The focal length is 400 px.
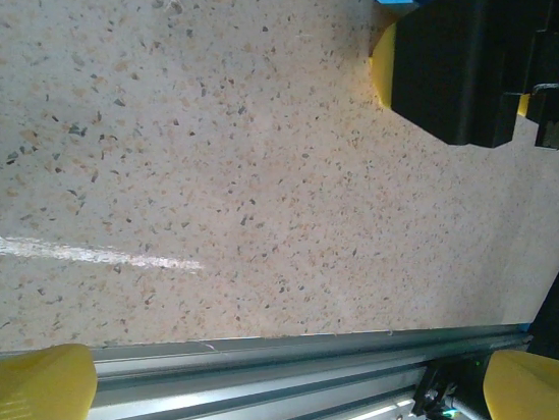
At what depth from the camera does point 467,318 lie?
1.506 feet

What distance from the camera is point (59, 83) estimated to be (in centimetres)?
13.1

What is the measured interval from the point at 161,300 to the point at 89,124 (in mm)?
84

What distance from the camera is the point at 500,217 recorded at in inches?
16.35

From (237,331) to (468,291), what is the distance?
314mm

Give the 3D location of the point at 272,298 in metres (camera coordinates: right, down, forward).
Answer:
(-0.004, 0.052, 0.231)

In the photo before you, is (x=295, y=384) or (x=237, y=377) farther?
(x=295, y=384)

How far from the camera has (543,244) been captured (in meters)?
0.55

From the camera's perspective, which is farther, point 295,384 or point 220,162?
point 295,384

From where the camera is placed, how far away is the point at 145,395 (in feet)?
0.66

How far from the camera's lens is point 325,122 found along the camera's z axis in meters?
0.21

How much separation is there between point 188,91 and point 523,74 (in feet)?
0.40

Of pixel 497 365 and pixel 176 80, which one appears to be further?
pixel 176 80

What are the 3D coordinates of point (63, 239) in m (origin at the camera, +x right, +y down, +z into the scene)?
(-0.080, 0.011, 0.147)

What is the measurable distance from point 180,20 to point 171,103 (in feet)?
0.10

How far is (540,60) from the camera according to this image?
0.436ft

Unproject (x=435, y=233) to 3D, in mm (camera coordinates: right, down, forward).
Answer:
(132, 20, 333)

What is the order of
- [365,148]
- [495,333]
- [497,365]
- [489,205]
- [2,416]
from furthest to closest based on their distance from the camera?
[495,333] > [489,205] > [365,148] > [497,365] > [2,416]

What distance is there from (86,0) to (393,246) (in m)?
0.24

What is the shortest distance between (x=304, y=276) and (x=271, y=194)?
66mm

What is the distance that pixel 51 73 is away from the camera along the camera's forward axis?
0.421ft

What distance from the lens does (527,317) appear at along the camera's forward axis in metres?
0.65

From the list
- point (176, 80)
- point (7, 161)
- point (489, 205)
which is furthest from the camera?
point (489, 205)
